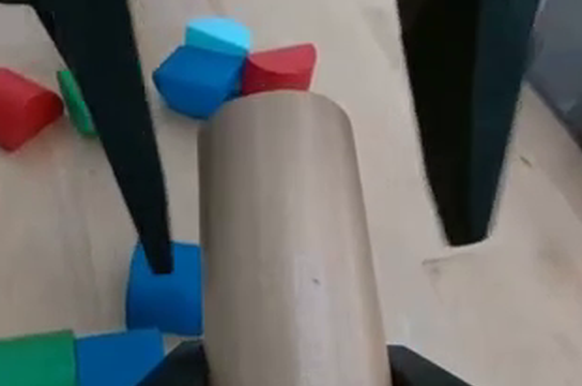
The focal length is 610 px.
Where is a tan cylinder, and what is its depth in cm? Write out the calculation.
Pixel: (295, 332)
Opposite edges: (207, 284), (372, 274)
Span in pixels = sqrt((372 - 207)^2 + (284 - 274)^2) = 165 px
Real span ≈ 2.6 cm
Distance = focal length * real span / span in pixels = 610 * 2.6 / 165 = 9.6 cm
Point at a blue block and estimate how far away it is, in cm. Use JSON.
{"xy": [162, 295], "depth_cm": 22.7}
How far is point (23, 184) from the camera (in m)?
0.274
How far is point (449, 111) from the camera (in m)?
0.115
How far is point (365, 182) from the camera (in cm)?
29.7
